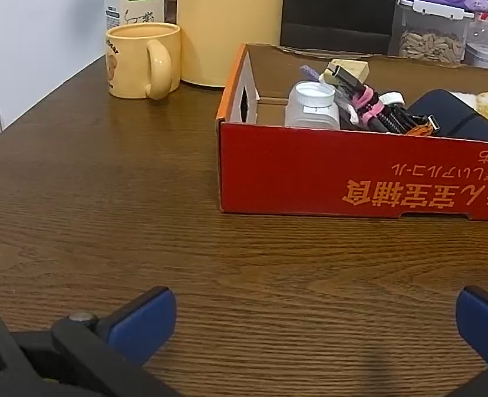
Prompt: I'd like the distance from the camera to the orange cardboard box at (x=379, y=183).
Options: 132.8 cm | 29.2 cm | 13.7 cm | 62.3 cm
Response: 29.2 cm

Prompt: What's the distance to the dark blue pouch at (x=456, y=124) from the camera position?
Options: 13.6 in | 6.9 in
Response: 13.6 in

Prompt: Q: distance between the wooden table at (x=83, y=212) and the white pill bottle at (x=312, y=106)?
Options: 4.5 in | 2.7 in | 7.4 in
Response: 7.4 in

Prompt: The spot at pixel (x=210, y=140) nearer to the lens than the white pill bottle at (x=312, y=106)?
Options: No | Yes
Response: No

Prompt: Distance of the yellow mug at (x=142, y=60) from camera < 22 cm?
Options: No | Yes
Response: No

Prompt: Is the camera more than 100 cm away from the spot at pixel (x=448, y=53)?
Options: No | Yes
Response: No

